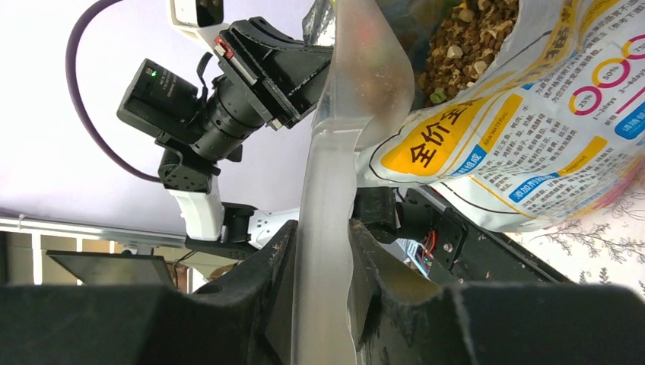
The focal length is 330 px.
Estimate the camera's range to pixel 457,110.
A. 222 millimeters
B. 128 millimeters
A
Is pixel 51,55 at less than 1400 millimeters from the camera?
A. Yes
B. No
A
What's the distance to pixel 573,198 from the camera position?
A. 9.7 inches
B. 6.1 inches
A
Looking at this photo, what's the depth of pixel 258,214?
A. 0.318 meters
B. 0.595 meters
B
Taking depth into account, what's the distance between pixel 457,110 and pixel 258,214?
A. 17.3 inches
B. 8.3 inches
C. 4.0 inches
A
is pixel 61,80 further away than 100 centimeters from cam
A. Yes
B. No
B
